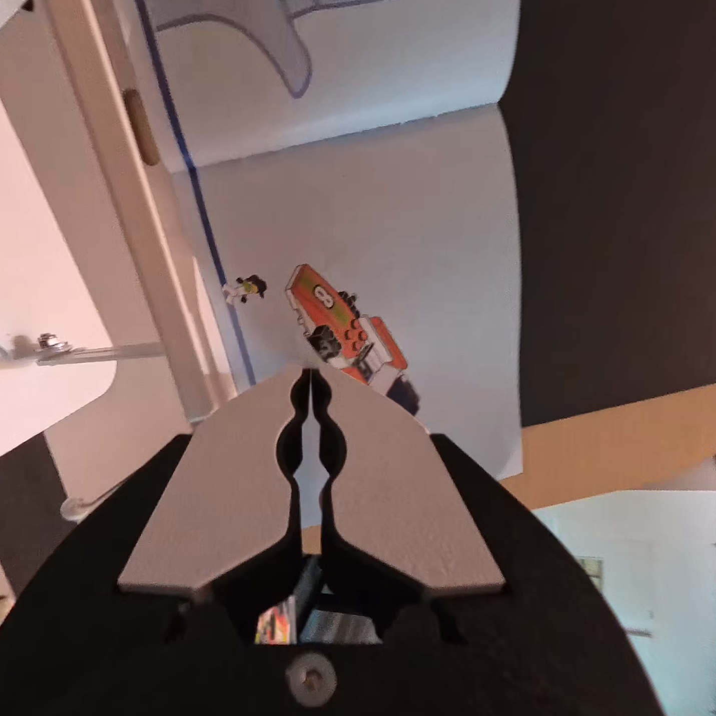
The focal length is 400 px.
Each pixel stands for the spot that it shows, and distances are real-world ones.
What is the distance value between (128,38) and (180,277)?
59 millimetres

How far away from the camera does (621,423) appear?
0.570 feet

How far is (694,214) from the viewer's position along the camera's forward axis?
0.156 meters

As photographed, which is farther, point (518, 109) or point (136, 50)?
point (518, 109)

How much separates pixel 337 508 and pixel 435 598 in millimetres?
23

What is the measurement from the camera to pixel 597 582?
14.396 feet

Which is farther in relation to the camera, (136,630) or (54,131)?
(54,131)

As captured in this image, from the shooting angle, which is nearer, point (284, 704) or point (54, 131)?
point (284, 704)

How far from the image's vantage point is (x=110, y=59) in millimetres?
102

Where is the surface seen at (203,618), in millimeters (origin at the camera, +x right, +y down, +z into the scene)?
(-23, 38, 53)

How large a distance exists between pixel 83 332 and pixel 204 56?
0.220 metres

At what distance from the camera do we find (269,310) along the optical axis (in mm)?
127

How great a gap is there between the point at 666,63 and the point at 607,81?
19 millimetres

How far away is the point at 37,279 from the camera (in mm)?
234

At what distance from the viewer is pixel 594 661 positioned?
0.055m

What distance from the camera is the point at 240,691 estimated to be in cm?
4.3

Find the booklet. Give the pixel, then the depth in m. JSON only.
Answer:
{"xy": [378, 227], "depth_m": 0.132}

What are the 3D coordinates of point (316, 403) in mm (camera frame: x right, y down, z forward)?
(-14, 15, 121)
